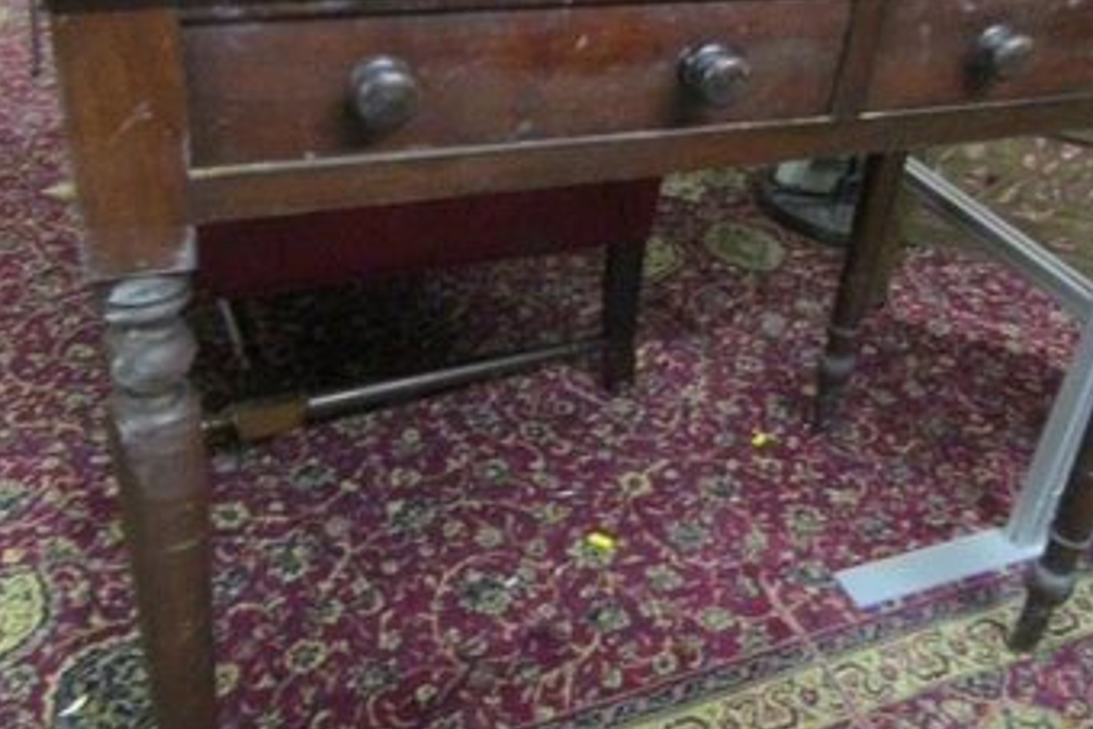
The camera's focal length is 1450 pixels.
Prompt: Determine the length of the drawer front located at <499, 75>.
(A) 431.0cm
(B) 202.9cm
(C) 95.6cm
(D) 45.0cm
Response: (D) 45.0cm

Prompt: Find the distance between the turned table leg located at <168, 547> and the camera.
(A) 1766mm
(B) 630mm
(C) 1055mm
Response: (C) 1055mm

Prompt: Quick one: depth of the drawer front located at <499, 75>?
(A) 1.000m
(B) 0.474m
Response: (A) 1.000m

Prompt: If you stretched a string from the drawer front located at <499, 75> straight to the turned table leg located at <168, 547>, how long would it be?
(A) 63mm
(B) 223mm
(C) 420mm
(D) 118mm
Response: (C) 420mm

